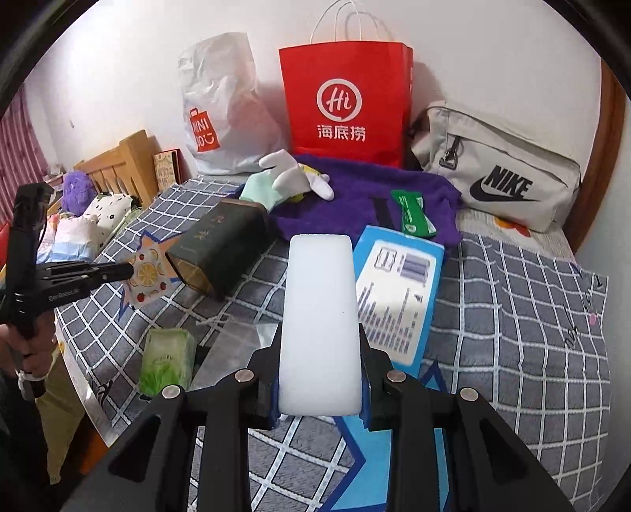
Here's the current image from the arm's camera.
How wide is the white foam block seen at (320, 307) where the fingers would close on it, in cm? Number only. 3.0
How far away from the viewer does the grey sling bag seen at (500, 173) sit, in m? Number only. 0.302
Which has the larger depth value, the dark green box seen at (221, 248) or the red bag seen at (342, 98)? red bag
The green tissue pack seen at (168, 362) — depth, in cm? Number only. 19.3
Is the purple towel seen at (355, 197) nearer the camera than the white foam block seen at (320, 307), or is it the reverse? white foam block
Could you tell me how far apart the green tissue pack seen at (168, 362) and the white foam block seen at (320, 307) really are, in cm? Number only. 19.7
